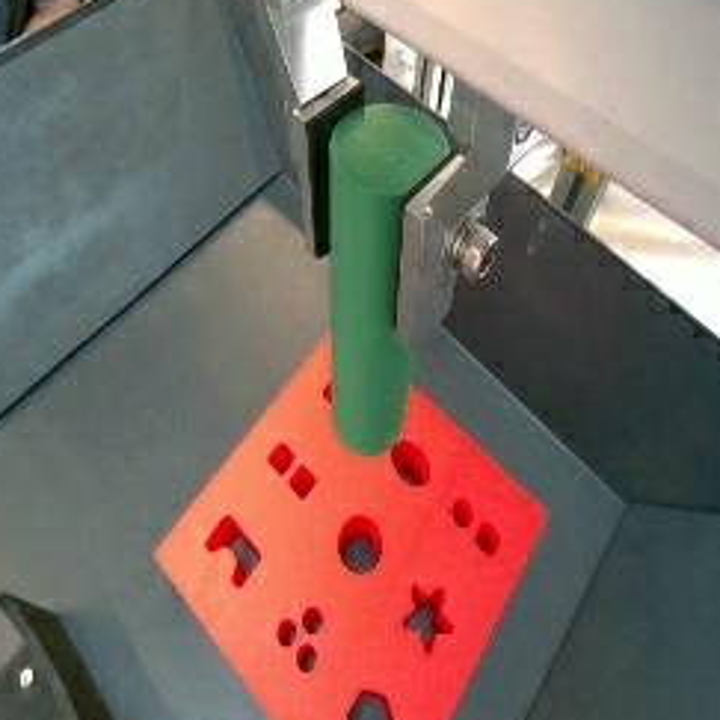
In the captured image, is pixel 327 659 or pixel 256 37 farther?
pixel 256 37

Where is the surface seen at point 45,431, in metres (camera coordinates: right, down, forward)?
(-0.312, 0.053, 0.451)

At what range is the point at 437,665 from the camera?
1.115ft

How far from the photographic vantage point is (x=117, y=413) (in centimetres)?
46.1

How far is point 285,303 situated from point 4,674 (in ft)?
1.144

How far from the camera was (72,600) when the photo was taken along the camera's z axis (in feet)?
1.288

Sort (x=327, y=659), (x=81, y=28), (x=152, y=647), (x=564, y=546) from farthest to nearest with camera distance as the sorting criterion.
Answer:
(x=81, y=28)
(x=564, y=546)
(x=152, y=647)
(x=327, y=659)

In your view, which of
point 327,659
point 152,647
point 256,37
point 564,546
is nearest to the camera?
point 327,659

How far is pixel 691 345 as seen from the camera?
1.136 ft

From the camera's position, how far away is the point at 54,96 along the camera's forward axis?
465 mm

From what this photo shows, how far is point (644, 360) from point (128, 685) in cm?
46.6

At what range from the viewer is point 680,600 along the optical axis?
352mm

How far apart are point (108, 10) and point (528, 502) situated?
1.853 feet

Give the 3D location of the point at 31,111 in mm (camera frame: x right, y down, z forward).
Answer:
(-330, -188, 455)

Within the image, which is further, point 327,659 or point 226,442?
point 226,442

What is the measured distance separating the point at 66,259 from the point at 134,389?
12.6cm

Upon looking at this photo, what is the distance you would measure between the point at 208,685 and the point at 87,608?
0.119m

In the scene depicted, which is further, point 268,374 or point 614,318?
point 268,374

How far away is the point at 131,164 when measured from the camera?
505mm

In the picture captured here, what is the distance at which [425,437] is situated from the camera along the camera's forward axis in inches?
16.19

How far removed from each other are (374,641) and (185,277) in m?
0.365

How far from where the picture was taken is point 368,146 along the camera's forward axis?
4.93 inches

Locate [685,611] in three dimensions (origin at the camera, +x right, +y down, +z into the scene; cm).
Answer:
(24.2, 14.0, 34.3)
